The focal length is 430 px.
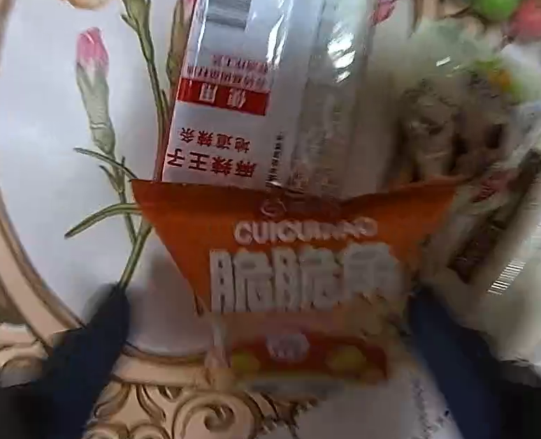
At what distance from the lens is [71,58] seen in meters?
0.109

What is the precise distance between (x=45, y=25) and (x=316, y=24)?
8.1 centimetres

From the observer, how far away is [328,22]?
0.372 ft

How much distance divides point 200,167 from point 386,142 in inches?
2.25

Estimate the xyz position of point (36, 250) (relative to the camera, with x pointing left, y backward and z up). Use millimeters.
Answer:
(71, -117, -11)

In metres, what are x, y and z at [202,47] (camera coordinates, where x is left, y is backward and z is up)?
(0.019, -0.110, 0.047)

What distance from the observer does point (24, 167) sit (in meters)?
0.112

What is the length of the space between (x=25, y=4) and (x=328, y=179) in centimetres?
10.8

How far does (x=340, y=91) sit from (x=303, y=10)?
0.085 feet

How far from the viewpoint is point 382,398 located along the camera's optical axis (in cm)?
15.1

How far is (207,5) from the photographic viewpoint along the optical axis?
4.21 inches

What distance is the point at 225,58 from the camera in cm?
11.2

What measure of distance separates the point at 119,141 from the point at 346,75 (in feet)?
0.224

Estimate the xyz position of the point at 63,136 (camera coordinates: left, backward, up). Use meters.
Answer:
(0.060, -0.113, 0.023)

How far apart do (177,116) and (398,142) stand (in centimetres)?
6.8

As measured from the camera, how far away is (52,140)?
4.41 inches

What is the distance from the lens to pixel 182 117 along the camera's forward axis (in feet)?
0.374

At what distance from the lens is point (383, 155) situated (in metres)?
0.129
